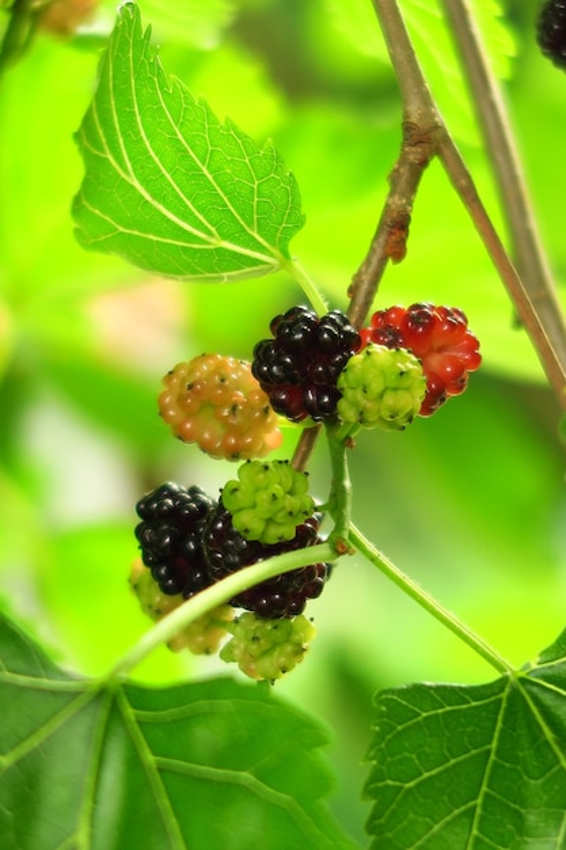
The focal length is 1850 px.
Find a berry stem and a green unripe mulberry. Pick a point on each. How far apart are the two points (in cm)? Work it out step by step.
Berry stem: pixel (219, 599), depth ≈ 21.2 cm
Green unripe mulberry: pixel (268, 645), depth ≈ 22.5 cm
Gap in the image plane ≈ 0.9 cm
Depth gap = 22.5 - 21.2 = 1.3 cm
Straight-line distance = sqrt(gap in the image plane^2 + depth gap^2) = sqrt(0.9^2 + 1.3^2) = 1.6 cm
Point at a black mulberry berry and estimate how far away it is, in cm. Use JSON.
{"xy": [174, 538], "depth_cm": 23.4}
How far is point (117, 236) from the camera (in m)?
0.244
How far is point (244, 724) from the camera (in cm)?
22.8
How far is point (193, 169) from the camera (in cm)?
23.3
